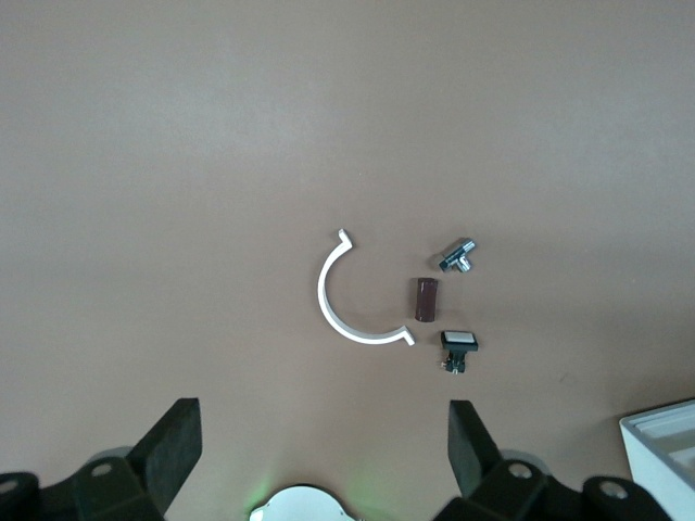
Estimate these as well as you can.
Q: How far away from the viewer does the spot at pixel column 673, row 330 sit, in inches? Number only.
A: 24.6
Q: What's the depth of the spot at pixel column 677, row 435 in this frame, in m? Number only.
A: 0.621
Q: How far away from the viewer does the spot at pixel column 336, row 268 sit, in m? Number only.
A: 0.627
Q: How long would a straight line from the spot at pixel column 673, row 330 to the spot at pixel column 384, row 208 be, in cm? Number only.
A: 47.0
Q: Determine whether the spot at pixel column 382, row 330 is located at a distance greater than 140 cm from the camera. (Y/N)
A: N
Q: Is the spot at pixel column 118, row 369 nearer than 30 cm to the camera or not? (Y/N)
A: N
